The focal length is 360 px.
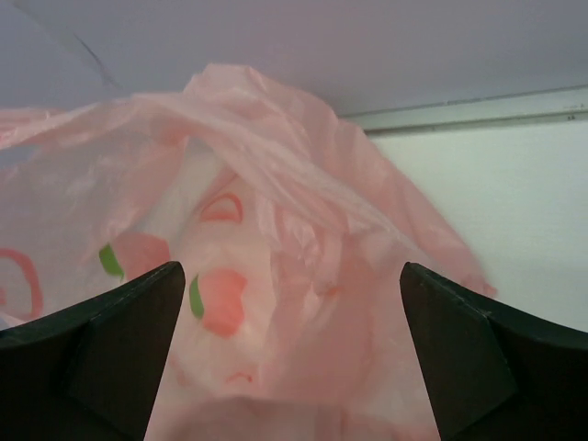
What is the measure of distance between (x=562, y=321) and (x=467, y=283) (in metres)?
0.050

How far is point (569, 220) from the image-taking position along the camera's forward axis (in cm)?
20.8

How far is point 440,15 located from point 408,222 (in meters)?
0.138

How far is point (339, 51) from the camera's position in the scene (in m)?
0.288

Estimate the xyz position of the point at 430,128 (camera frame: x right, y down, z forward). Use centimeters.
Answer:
(11.7, -7.6, 30.1)

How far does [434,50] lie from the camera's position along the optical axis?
25.6 centimetres

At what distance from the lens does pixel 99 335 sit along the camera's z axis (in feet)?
0.280

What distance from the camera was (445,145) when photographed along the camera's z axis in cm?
28.2

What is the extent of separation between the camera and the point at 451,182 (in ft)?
0.864

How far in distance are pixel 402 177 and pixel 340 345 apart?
13.8 cm

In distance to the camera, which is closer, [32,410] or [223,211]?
[32,410]

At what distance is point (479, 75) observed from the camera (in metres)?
0.263

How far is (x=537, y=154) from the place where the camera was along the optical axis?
0.237 meters

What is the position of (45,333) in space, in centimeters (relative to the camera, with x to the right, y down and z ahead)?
(-5.2, 2.4, 7.5)

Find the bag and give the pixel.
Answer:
(277, 276)

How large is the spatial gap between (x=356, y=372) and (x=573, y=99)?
0.758 feet

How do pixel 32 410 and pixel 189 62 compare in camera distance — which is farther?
pixel 189 62

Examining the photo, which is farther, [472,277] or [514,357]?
[472,277]
